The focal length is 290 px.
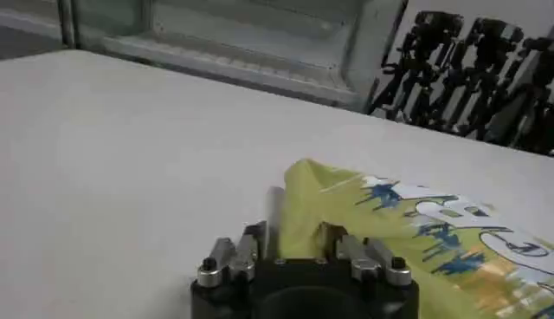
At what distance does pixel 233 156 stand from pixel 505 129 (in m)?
1.451

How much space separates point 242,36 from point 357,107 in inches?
25.45

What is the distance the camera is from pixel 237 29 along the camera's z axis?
1.283m

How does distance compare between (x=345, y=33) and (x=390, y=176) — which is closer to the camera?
(x=390, y=176)

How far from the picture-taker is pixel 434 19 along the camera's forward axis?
40.93 inches

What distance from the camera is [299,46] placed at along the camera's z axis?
4.301ft

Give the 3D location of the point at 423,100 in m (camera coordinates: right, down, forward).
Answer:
(0.542, -0.230, 1.057)

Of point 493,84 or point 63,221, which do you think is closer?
point 63,221

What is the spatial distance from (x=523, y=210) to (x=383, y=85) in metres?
1.061

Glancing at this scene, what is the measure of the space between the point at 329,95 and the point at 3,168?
941 millimetres

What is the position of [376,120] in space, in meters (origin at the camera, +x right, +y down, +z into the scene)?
(0.205, -0.090, 0.595)

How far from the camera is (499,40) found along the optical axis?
3.592 feet

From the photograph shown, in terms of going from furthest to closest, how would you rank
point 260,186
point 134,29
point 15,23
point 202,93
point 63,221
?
point 134,29 → point 15,23 → point 202,93 → point 260,186 → point 63,221

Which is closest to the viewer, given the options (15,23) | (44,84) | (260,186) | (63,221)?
(63,221)

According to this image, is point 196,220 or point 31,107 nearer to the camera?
point 196,220

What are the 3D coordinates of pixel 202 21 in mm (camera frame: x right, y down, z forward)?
(-339, -633, 1270)

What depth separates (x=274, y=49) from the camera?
4.338 ft

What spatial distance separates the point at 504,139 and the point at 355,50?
77.7 cm

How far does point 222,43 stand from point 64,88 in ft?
3.271

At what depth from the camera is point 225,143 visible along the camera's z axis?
1.179ft

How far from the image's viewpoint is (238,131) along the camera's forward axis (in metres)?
0.398

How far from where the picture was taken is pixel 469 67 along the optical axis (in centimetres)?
119.8

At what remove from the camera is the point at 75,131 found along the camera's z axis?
0.309 m
